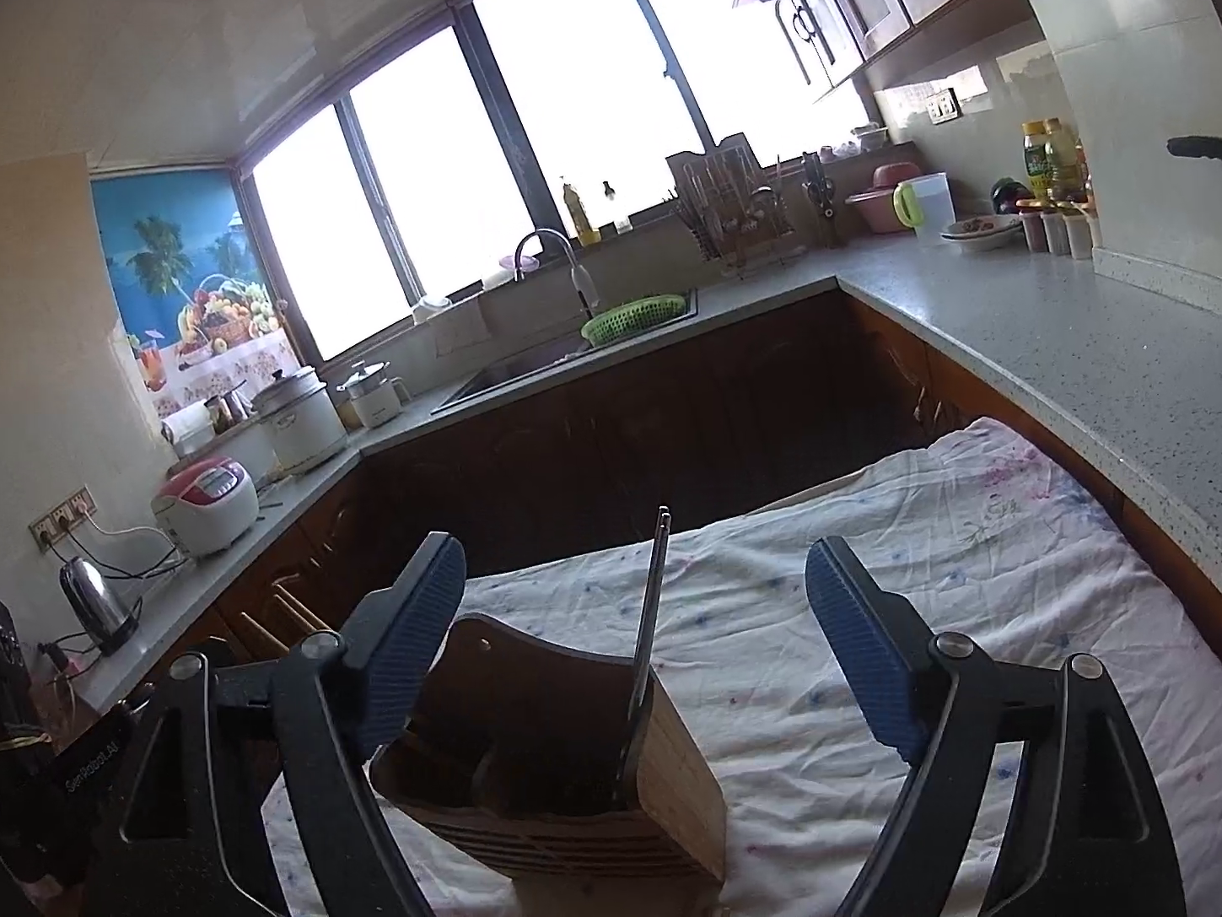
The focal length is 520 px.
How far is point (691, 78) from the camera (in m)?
1.62
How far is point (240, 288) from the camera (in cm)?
179.0
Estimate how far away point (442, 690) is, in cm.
22.4
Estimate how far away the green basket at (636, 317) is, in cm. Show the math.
Actual size ≈ 28.8 cm
Edge pixels: (584, 337), (684, 297)
Size in the image = √((684 − 584)² + (337 − 297)²) = 108 px
Distance = focal length × actual size ÷ size in the image = 520 × 28.8 ÷ 108 = 138.7 cm
